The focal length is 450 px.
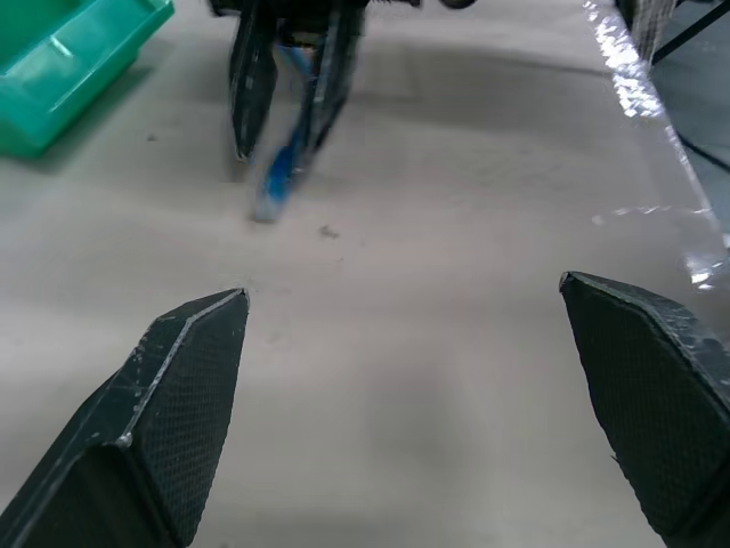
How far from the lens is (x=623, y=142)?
21.9cm

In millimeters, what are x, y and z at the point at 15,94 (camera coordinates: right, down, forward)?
(-144, -75, 182)

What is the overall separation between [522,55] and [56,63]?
24.2 cm

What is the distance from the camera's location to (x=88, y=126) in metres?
0.21

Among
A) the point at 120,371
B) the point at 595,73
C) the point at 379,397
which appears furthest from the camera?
the point at 595,73

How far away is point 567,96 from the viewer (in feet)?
0.79

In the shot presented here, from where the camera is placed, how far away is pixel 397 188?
18.8cm

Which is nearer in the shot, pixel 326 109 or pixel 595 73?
pixel 326 109

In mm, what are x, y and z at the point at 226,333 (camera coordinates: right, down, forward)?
(-27, 11, 87)

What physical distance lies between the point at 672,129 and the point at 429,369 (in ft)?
0.65

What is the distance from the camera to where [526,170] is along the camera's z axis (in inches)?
7.88

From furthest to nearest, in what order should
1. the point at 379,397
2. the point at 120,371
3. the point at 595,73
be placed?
1. the point at 595,73
2. the point at 379,397
3. the point at 120,371

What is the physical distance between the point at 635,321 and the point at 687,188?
0.17 metres

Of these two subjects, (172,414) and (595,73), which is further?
(595,73)

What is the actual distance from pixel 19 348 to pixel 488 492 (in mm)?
149

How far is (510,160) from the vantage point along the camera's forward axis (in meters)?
0.20

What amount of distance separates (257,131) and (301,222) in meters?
0.05

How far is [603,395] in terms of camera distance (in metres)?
0.09

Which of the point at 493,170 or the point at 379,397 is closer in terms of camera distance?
the point at 379,397

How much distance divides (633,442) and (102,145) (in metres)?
0.23

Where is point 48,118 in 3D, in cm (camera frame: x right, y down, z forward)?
(-13.8, -6.8, 19.3)

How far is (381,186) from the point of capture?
18.9cm

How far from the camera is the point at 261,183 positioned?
0.614 ft
